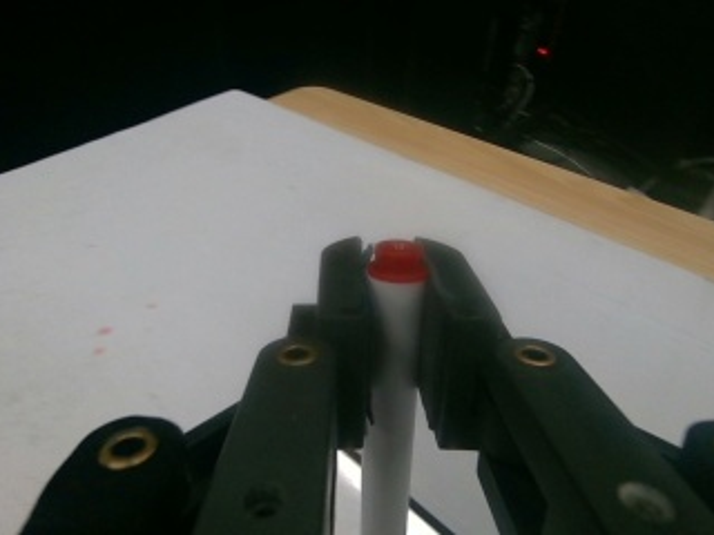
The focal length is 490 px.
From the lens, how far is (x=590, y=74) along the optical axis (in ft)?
5.121

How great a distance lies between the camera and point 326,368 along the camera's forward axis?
6.9cm

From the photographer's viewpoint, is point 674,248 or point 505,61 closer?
point 674,248

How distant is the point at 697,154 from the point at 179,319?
1.589 metres

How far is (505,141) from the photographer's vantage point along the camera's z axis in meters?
1.695

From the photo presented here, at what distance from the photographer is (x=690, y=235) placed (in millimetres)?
318

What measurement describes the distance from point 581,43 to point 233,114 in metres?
1.525

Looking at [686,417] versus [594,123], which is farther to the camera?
[594,123]

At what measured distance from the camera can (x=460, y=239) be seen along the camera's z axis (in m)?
0.280

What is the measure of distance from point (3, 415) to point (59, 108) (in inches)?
36.74

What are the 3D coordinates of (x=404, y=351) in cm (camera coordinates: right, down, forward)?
(0.9, 1.6, 9.4)

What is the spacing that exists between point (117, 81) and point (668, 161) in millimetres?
1500

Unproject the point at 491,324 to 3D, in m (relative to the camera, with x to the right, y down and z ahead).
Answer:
(0.021, 0.009, 0.078)

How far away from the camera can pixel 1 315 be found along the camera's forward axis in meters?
0.229

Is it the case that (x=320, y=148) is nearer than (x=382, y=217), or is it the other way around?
(x=382, y=217)

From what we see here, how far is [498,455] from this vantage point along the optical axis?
0.237 feet

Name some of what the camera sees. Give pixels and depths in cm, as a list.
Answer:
- white marker (391, 380): 9.6 cm

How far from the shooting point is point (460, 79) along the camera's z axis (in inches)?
56.25
